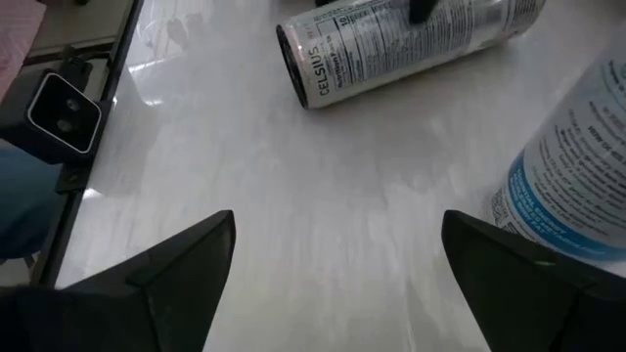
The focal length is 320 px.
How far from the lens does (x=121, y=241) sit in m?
0.197

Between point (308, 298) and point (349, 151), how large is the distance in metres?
0.092

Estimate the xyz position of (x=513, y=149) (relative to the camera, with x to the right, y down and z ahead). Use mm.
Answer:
(119, -16, 186)

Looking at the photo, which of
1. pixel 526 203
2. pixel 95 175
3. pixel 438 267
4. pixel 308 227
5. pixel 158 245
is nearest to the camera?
pixel 158 245

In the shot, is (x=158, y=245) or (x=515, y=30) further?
(x=515, y=30)

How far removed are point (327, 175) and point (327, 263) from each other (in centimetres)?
5.4

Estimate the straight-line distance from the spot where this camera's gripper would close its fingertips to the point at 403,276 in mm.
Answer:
72

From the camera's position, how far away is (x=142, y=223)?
201 millimetres

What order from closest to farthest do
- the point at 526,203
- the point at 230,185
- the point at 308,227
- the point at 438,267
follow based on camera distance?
the point at 526,203
the point at 438,267
the point at 308,227
the point at 230,185

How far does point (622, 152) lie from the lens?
0.281 feet

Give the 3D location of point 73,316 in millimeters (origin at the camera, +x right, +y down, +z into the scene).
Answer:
(-32, 19, 42)

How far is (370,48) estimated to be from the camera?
176 mm

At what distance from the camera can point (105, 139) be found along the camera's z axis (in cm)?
24.1

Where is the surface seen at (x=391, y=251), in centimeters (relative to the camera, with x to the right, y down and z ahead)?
(4.3, 4.0, 16.9)

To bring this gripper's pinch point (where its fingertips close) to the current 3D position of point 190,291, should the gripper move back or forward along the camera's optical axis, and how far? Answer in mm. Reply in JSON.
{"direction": "back", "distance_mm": 35}

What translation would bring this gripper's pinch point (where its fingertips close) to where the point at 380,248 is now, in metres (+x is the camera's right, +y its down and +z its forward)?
(0.027, 0.021, 0.062)

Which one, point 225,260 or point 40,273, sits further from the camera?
point 40,273

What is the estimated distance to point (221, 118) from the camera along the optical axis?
9.19 inches

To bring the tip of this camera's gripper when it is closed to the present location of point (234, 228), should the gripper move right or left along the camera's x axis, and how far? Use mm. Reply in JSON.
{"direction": "left", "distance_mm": 36}

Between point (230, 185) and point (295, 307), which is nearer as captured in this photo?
point (295, 307)

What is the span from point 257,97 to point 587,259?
0.210 meters

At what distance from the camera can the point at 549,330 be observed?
6.7 cm

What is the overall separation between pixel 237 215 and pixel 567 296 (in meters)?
0.162

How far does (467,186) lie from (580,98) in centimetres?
8.9

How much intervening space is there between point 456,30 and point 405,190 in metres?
0.096

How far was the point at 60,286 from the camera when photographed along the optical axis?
187mm

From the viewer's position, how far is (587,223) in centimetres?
10.9
